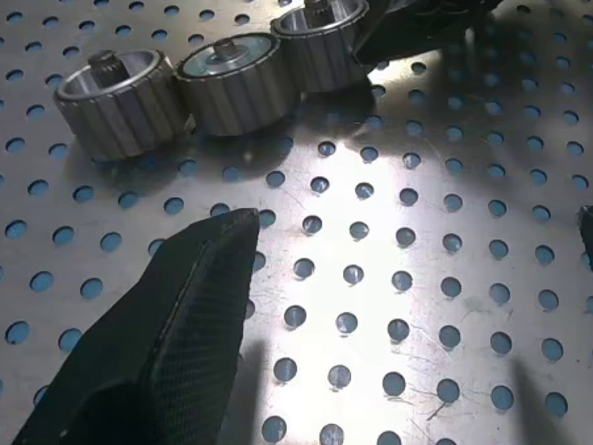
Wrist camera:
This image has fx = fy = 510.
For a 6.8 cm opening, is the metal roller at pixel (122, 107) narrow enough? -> yes
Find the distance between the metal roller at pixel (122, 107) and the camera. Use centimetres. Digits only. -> 15.2
